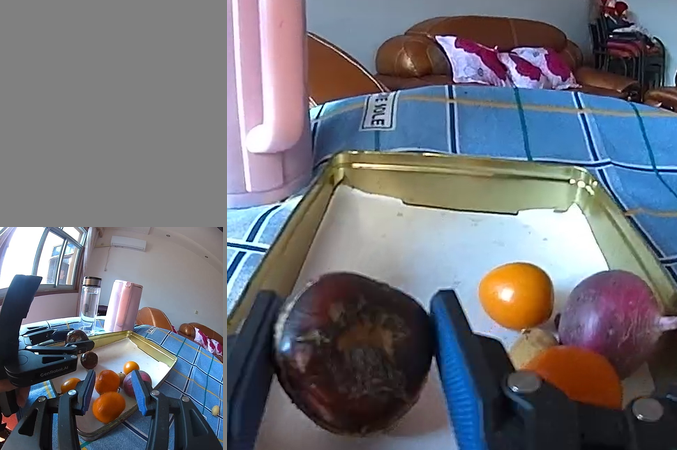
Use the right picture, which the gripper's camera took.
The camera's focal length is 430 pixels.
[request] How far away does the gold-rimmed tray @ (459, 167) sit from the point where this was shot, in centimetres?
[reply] 32 centimetres or so.
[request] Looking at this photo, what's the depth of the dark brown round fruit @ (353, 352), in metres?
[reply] Around 0.09 metres.
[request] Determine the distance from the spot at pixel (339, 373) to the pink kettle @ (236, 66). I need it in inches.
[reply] About 10 inches, straight-line.
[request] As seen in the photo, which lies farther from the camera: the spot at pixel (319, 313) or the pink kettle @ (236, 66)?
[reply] I think the pink kettle @ (236, 66).
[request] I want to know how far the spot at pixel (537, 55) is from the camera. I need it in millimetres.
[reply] It's about 2899 millimetres away.
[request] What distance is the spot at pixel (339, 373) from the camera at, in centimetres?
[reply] Looks like 9 centimetres.
